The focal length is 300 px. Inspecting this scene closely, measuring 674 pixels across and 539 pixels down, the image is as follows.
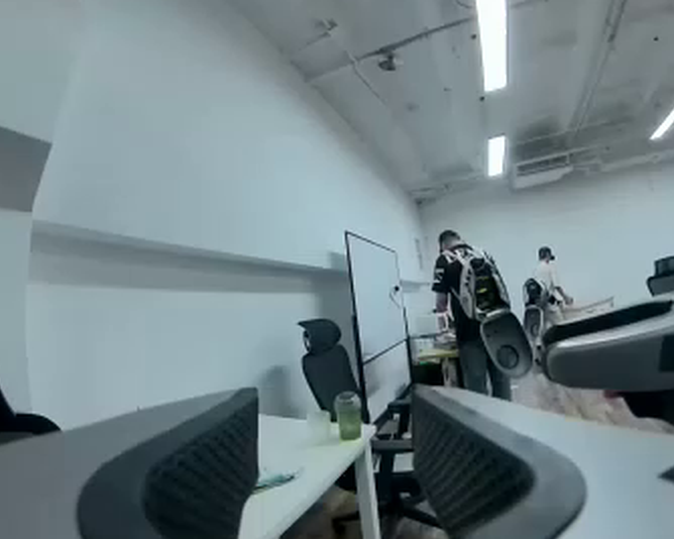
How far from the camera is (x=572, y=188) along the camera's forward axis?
13.006ft

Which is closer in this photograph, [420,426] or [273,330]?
[420,426]

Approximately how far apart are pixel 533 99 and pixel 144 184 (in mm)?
3906

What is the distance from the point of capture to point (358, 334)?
1.85 m

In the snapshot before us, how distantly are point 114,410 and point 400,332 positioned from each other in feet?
7.15

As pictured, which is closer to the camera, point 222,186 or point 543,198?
point 222,186

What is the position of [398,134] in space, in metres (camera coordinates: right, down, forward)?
(0.675, -1.470, 3.089)

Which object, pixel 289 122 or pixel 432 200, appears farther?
pixel 432 200

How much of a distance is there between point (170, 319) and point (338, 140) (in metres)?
2.05

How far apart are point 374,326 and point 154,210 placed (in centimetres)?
156.8

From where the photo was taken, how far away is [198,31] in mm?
1184

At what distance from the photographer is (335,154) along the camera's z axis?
241.1 centimetres

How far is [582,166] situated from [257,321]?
4902 millimetres

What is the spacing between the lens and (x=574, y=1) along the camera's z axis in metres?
1.57

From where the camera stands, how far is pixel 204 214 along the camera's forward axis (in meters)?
1.15

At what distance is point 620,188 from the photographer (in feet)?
11.90

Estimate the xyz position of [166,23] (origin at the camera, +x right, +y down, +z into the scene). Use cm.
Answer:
(-77.2, -108.6, 100.6)

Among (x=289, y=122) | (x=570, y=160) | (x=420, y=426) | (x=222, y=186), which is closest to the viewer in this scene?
(x=420, y=426)

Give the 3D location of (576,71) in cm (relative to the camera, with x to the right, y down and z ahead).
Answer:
(260.5, -208.0, 238.4)

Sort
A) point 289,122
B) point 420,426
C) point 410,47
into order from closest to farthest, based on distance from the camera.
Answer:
point 420,426, point 289,122, point 410,47

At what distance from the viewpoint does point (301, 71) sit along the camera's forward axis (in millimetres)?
2072

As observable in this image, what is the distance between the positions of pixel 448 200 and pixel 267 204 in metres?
3.92

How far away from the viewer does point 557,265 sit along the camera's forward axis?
397.6cm
